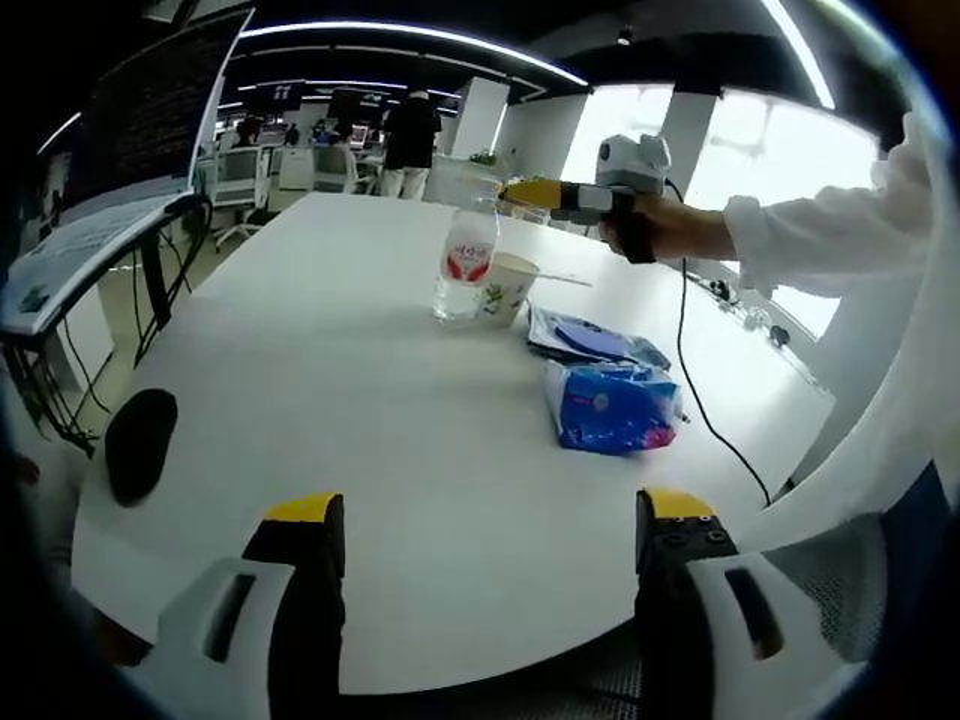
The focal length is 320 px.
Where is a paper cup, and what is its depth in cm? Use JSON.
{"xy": [512, 276], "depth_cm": 36.8}
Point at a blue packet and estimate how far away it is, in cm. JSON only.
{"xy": [615, 408], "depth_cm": 29.0}
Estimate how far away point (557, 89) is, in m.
3.788
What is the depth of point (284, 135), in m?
2.101
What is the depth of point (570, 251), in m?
0.924
